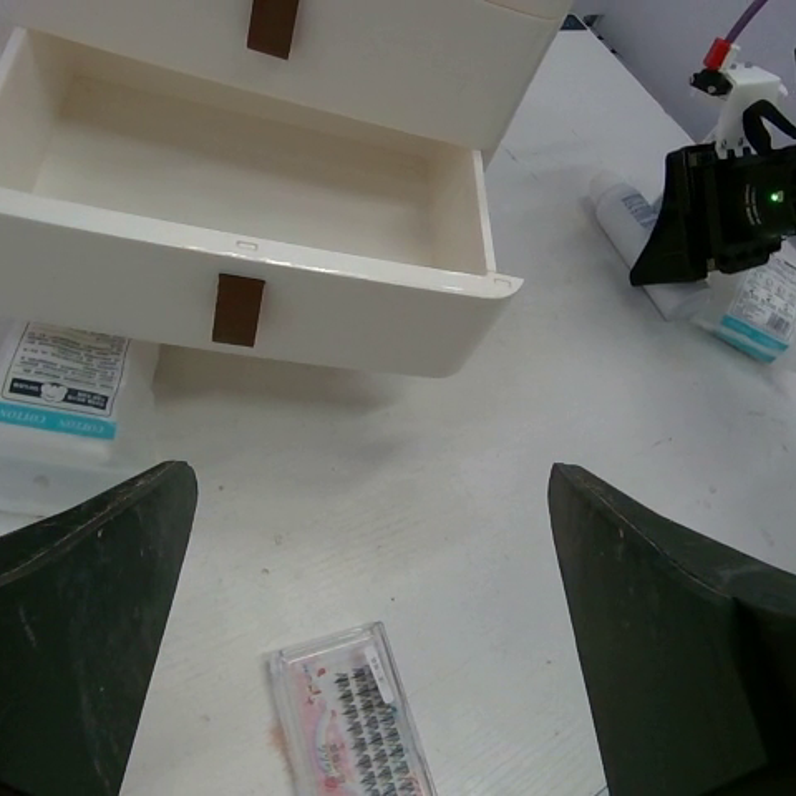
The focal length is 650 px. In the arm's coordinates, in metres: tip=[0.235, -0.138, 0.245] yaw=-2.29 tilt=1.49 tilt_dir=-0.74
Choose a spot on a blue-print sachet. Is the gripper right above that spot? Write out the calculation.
Blue-print sachet: pixel (55, 390)
Spot straight below the gripper: (246, 678)
Error right in the image: about -0.120 m
Error up in the image: about 0.122 m
Image right, in the arm's axes = (cos(yaw), sin(yaw)) = (cos(-2.29), sin(-2.29)) = (-0.659, -0.752)
Image up, in the arm's axes = (-sin(yaw), cos(yaw)) = (0.752, -0.659)
Move = error right * image right + error up * image up = -0.120 * (-0.659, -0.752) + 0.122 * (0.752, -0.659) = (0.171, 0.010) m
Goal = tip + move = (0.235, -0.138) + (0.171, 0.010) = (0.406, -0.128) m
Length of the move = sqrt(0.171^2 + 0.010^2) = 0.171 m
Lined up (within 0.02 m)? 0.171 >= 0.02, so no
